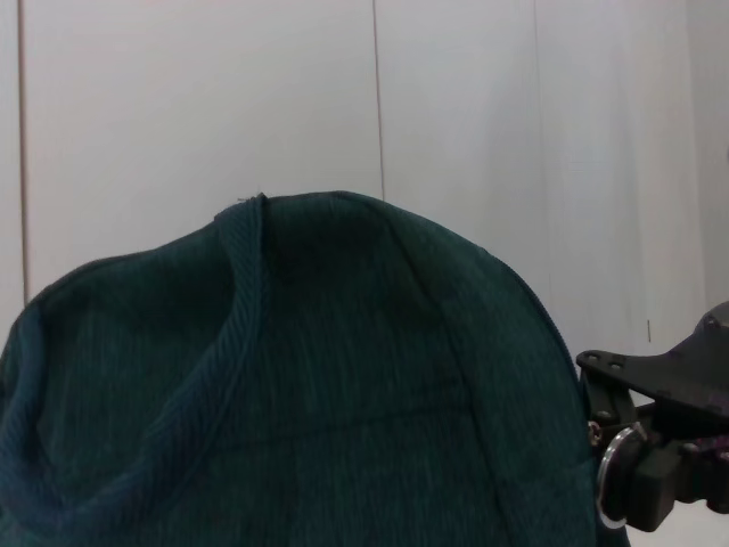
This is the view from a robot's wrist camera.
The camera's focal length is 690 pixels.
point [543, 145] z distance from camera: 98.7 cm
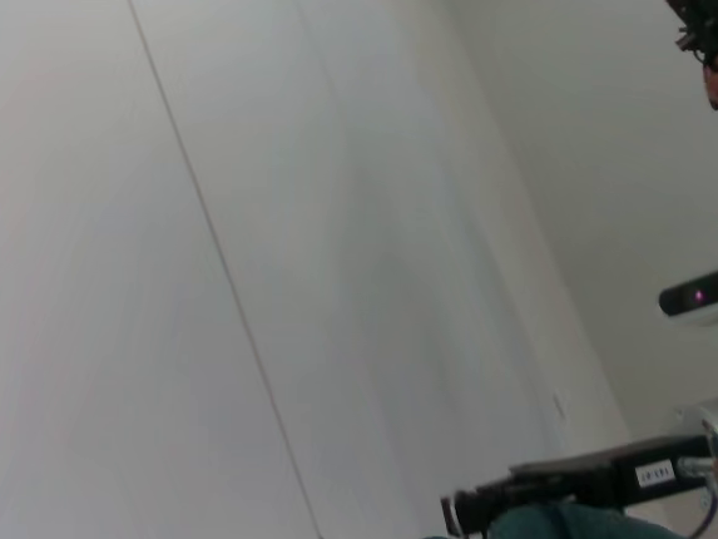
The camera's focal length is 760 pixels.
point [379, 188] z distance from camera: 104.5 cm
